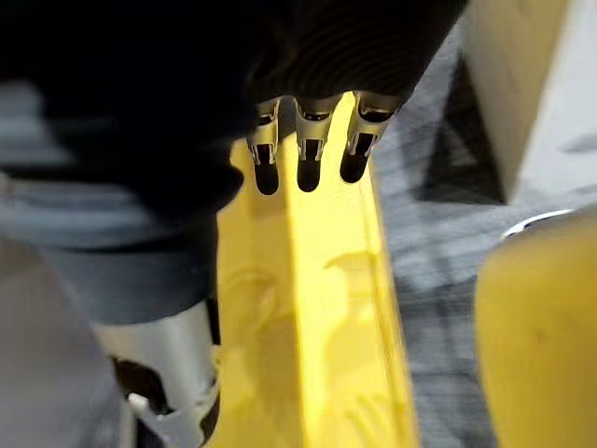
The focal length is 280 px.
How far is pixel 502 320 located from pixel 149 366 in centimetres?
17.5

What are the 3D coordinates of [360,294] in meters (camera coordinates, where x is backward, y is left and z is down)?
(-0.381, -0.096, 0.080)

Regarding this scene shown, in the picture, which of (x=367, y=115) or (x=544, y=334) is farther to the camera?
(x=544, y=334)

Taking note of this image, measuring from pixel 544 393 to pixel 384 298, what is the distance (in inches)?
9.37

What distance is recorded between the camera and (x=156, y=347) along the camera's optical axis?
0.213ft

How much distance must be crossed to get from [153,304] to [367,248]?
13.76 inches

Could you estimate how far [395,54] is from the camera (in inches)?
2.44

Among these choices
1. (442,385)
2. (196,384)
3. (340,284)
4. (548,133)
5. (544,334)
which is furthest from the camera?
(442,385)

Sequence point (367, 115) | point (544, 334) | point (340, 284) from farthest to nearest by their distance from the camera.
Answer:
point (340, 284) → point (544, 334) → point (367, 115)

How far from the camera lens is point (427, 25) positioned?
2.24 inches

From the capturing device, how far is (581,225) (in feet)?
0.462

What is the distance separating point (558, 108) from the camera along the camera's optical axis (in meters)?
0.239

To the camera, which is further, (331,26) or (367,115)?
(367,115)

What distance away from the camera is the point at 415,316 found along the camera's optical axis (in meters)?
0.522

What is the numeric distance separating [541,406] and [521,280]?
0.201 ft

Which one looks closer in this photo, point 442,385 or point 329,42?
point 329,42

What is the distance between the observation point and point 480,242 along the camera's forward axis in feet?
1.561

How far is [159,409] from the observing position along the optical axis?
7.3 centimetres

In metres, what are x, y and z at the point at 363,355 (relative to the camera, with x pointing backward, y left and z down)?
(-0.370, -0.096, 0.159)

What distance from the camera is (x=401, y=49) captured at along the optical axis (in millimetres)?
61

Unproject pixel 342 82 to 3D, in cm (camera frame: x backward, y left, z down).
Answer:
(-6.7, -1.3, -3.7)

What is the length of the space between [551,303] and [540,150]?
0.842 feet
